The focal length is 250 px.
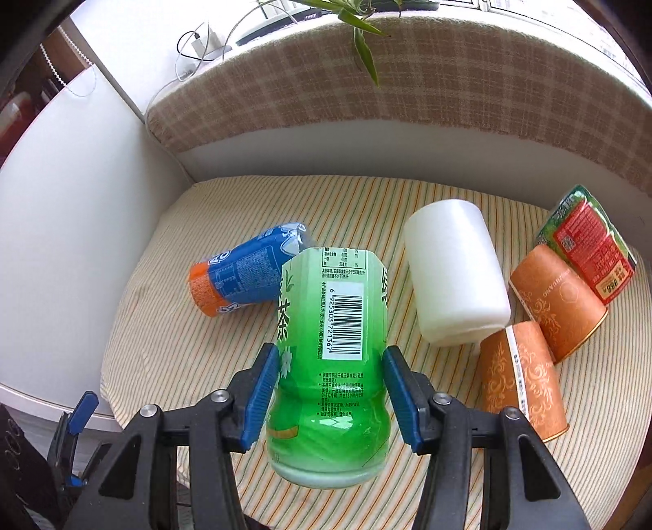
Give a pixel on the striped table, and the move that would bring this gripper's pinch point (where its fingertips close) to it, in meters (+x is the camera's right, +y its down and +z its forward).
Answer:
(171, 350), offset (-0.202, 0.050, 0.141)

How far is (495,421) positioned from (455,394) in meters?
0.122

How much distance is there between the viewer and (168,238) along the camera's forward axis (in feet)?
1.231

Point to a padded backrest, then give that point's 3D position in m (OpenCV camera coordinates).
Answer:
[407, 94], at (0.091, -0.214, 0.214)

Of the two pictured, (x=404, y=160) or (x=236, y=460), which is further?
(x=404, y=160)

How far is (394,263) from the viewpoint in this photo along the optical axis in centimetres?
23.7

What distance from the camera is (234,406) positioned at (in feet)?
0.239

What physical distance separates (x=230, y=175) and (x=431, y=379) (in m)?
0.501

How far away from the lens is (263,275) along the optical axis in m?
0.213

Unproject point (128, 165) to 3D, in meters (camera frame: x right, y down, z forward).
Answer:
(-0.413, -0.245, 0.356)

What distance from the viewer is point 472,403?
163 mm

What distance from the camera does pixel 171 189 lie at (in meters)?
0.476

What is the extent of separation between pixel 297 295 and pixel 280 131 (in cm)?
32.0

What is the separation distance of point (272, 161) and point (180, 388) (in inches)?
14.83

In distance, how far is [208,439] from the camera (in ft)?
0.182

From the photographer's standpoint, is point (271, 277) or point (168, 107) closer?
point (271, 277)

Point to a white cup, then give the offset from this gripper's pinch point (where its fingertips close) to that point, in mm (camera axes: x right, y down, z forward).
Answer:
(454, 277), offset (80, -40, 15)

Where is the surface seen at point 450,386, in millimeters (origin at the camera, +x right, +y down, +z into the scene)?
(100, 84, 175)

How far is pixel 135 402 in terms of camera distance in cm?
25.3

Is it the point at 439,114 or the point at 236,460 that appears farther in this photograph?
the point at 439,114

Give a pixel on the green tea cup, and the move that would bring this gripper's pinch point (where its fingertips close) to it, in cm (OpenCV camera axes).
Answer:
(332, 367), offset (0.1, 0.0, -2.4)
